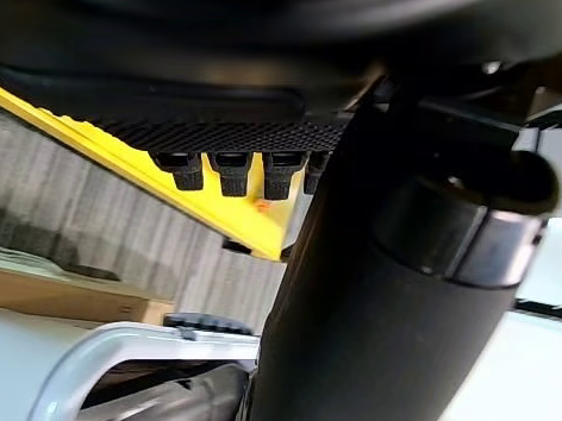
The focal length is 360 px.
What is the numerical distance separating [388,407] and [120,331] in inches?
10.84

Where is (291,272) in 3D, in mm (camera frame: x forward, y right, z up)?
(67, 2, -12)

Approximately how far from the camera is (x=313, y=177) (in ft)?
0.477

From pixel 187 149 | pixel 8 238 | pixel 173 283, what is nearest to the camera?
pixel 187 149

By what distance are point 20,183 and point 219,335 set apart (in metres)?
0.472

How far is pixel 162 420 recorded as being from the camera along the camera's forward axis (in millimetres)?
380

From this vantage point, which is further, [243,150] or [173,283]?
[173,283]

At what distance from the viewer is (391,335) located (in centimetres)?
5.7

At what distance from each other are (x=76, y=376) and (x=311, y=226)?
272 millimetres

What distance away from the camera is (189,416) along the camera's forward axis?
0.412 metres

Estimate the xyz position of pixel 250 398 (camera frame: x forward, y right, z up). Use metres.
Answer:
(0.082, -0.007, -0.043)

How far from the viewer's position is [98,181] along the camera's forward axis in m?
0.713

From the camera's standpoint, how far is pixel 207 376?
0.432 m

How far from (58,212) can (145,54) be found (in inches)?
28.49

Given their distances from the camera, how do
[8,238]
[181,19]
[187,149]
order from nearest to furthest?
1. [181,19]
2. [187,149]
3. [8,238]

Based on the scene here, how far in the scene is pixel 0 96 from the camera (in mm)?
399

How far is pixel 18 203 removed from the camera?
23.62 inches

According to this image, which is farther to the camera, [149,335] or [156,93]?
[149,335]

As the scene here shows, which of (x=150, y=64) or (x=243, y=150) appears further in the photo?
(x=243, y=150)

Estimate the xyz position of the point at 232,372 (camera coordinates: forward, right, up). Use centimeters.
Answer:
(46.5, -6.3, -21.2)

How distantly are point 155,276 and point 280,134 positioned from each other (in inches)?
32.45

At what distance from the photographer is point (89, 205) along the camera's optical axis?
27.58 inches

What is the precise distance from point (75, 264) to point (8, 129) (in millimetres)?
265
